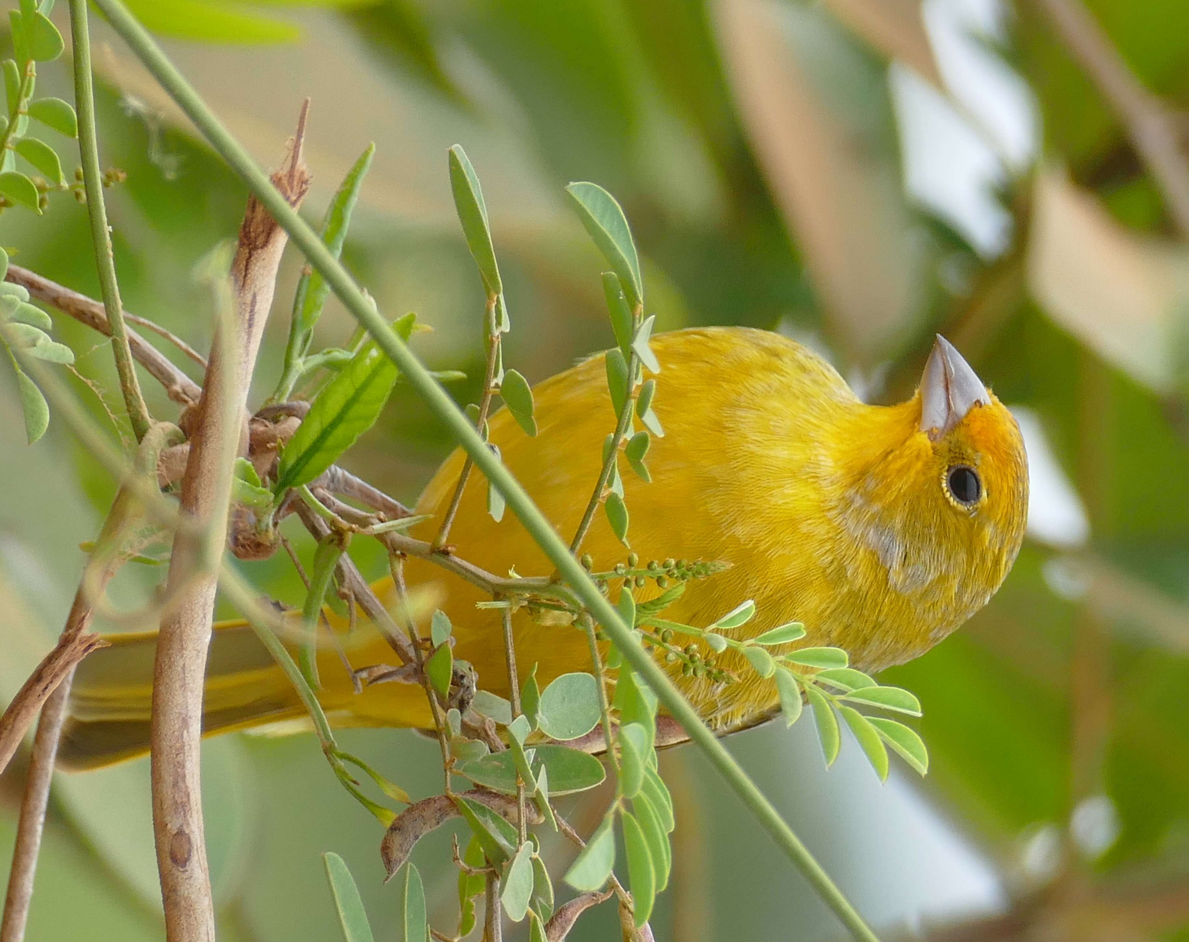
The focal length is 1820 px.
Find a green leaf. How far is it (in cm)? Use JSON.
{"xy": [333, 242], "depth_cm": 26.2}
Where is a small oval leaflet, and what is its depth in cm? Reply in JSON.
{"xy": [545, 755], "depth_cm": 26.2}
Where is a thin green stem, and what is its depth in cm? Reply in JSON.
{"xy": [480, 421], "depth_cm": 25.5}
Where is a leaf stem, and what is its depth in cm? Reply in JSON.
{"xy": [480, 457], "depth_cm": 20.7}
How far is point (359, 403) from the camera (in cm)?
25.5
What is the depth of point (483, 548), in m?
0.381
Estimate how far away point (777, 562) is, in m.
0.381
